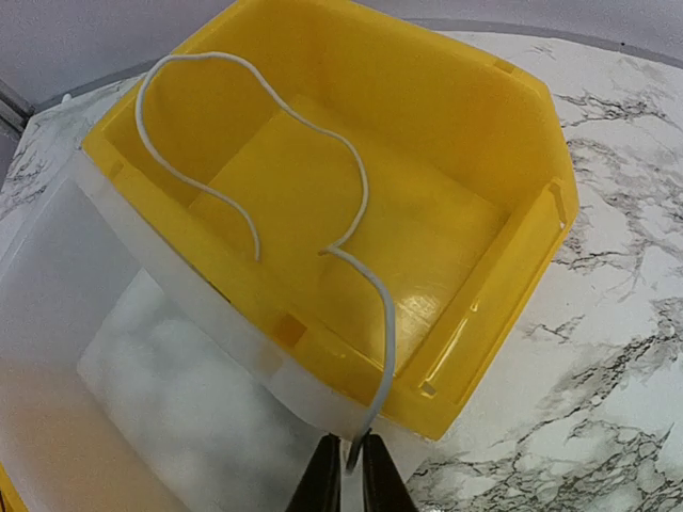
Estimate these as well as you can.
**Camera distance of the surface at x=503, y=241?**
Its depth is about 13.1 centimetres.

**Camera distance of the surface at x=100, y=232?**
Its depth is about 14.0 centimetres.

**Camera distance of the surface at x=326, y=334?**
Its depth is about 8.9 centimetres.

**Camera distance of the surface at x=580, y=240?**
Its depth is about 16.4 centimetres.

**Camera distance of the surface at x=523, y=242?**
Its depth is about 12.4 centimetres.

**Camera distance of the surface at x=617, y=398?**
Its depth is about 13.8 centimetres.

